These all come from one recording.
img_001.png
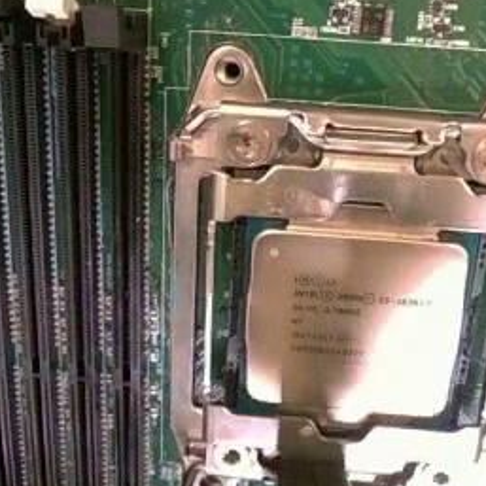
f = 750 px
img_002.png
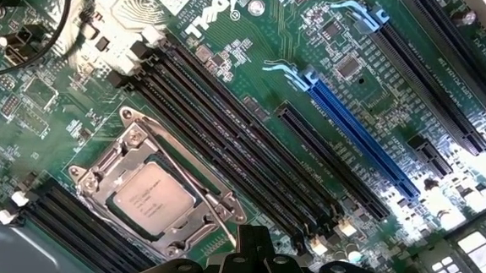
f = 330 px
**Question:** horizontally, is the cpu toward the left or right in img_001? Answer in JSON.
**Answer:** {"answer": "right"}

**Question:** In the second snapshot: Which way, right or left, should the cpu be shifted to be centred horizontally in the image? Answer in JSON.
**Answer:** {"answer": "right"}

